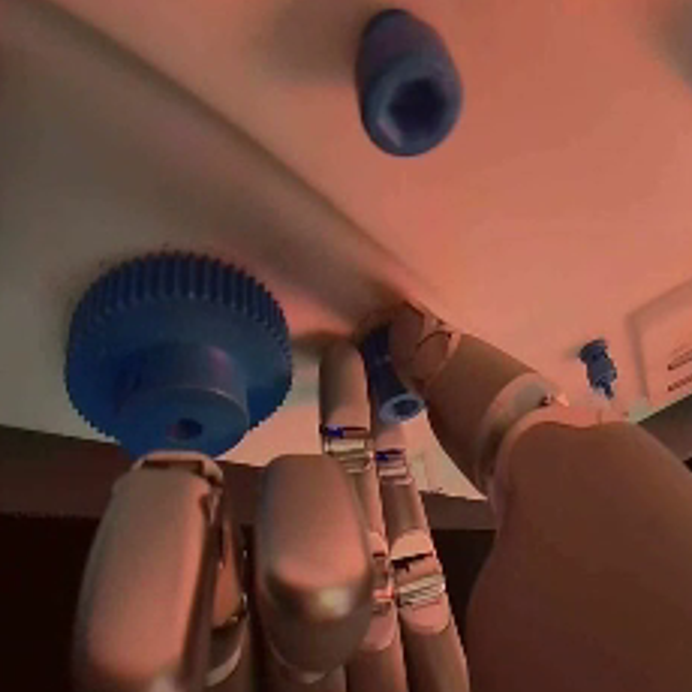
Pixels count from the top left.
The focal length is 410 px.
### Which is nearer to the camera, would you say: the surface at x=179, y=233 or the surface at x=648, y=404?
the surface at x=179, y=233

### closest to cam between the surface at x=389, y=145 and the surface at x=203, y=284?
the surface at x=389, y=145

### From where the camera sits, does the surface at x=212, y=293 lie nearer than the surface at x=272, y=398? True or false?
true

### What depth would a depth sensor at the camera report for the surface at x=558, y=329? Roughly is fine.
145 mm

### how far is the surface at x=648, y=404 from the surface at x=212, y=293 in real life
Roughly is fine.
289 mm

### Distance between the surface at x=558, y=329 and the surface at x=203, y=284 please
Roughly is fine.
124 mm

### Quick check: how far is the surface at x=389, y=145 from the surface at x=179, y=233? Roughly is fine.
55 mm

